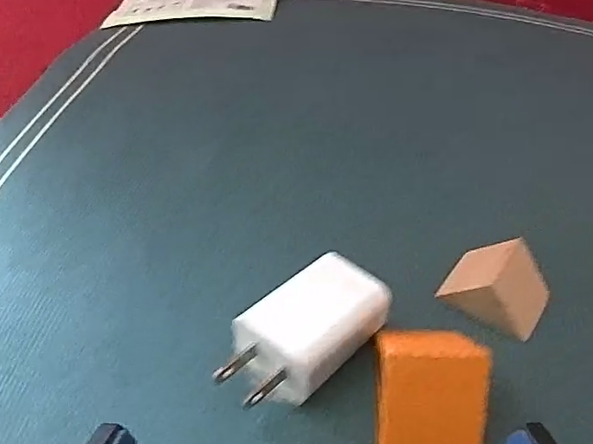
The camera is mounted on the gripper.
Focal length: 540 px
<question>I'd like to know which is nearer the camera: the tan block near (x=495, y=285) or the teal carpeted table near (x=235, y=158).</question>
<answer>The tan block</answer>
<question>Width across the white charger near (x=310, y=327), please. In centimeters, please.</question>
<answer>3.2 centimeters</answer>
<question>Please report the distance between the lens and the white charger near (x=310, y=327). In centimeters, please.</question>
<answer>15.9 centimeters</answer>
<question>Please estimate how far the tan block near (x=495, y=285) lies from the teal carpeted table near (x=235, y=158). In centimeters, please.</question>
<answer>14.5 centimeters</answer>
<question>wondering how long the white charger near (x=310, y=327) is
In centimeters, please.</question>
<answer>5.1 centimeters</answer>
